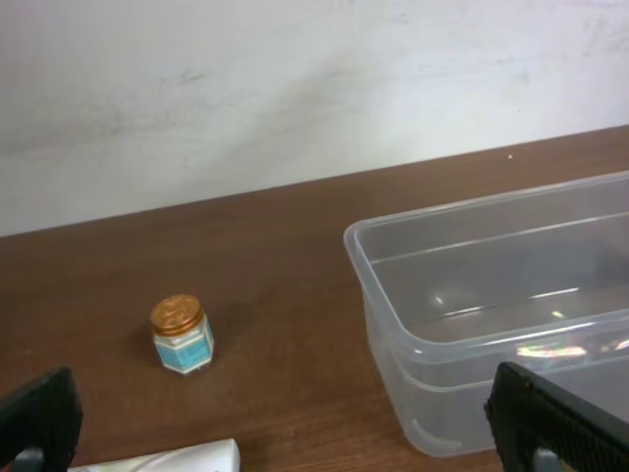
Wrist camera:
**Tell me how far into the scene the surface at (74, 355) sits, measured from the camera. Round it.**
36 cm

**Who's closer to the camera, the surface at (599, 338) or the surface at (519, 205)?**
The surface at (599, 338)

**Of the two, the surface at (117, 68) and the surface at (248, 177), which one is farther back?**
The surface at (248, 177)

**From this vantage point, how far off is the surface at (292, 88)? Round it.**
56 cm

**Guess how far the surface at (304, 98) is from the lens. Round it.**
57 cm

